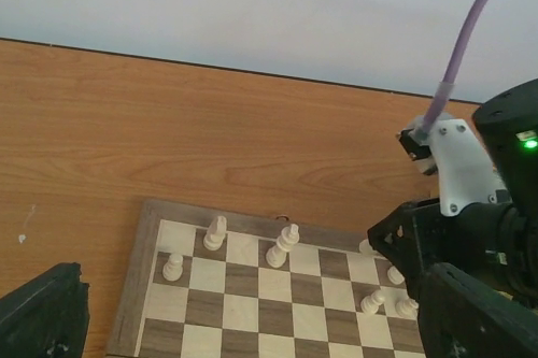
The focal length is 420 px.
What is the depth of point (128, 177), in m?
0.444
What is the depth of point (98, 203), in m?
0.414
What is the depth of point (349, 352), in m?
0.352
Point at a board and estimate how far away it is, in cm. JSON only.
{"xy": [243, 324], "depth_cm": 34.5}
